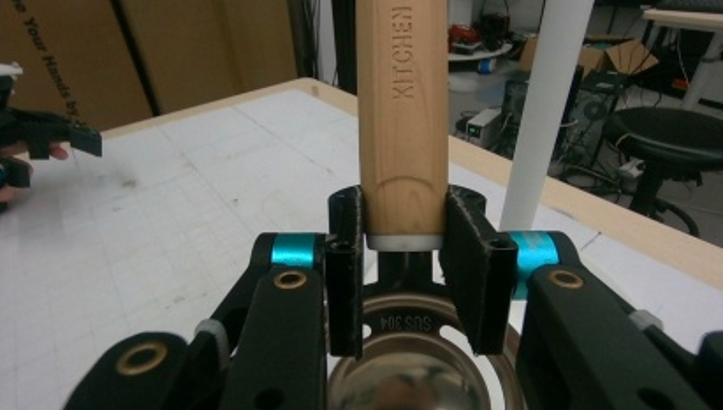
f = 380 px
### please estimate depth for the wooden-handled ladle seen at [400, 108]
~3.9 inches

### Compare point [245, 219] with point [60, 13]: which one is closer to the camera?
point [245, 219]

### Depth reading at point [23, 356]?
~11.2 inches

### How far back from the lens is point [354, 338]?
~3.0 inches

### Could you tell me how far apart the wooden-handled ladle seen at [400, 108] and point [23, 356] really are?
~13.7 inches

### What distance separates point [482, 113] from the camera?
~74.5 inches

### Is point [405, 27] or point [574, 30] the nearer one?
point [405, 27]

